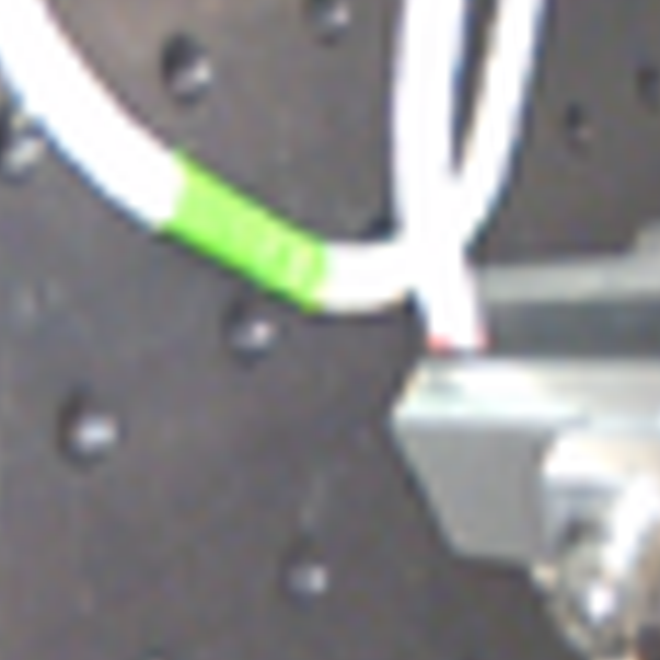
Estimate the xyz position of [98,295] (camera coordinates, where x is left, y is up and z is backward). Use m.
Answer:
(0.025, 0.003, -0.134)

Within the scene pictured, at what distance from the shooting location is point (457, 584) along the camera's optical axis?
171 mm

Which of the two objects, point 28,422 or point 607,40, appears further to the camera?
point 607,40

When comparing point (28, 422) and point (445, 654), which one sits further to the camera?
point (445, 654)

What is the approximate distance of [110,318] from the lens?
0.442ft

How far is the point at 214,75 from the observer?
0.479 feet

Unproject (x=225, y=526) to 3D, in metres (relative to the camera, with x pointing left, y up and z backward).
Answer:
(0.012, -0.017, -0.144)

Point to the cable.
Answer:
(63, 52)

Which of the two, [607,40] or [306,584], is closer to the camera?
[306,584]

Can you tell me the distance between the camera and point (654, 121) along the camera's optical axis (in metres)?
0.211

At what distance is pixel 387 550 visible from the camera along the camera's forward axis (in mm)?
162

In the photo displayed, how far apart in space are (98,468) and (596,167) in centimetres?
10.0

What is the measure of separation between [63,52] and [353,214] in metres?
0.047

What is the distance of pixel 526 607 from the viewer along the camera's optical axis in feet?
0.595

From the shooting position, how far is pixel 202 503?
14.2 cm

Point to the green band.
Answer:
[248, 237]

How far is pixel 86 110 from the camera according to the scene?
0.420ft
